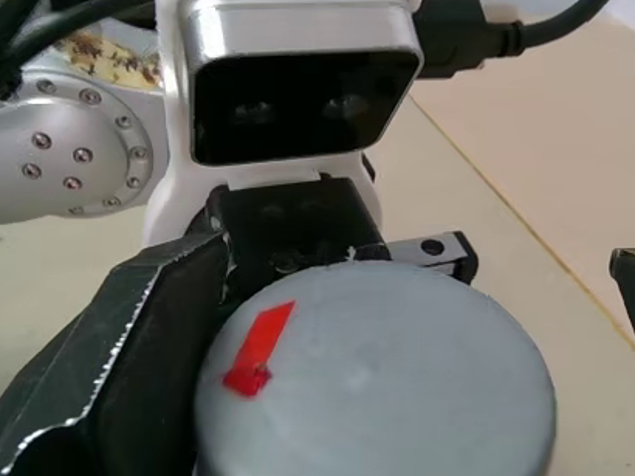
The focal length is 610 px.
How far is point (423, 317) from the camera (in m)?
0.089
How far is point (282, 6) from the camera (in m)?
0.107
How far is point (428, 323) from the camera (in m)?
0.088
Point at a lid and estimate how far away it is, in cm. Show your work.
Location: (377, 377)
Edges: (203, 363), (554, 437)
Span in the image = sqrt((554 - 203)^2 + (437 - 363)^2) = 359 px
Physical span: about 4.7 cm
Depth = focal length * physical span / span in the image = 610 * 4.7 / 359 = 8.0 cm
